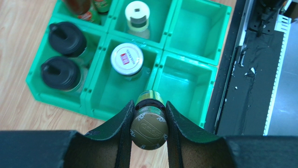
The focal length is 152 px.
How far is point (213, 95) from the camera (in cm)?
40.3
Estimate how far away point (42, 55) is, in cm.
29.9
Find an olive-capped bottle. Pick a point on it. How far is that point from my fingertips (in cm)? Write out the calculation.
Where the fingertips would meet: pixel (150, 104), depth: about 14.9 cm
Olive-capped bottle: pixel (149, 128), depth: about 10.9 cm
Forward = object depth - fingertip depth = 10.9 - 14.9 = -4.0 cm
Right of the fingertips: about 0.0 cm
Down from the fingertips: about 1.3 cm
Distance = sqrt(forward^2 + right^2 + down^2) = sqrt((-4.0)^2 + 0.0^2 + 1.3^2) = 4.2 cm
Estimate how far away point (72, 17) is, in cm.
31.2
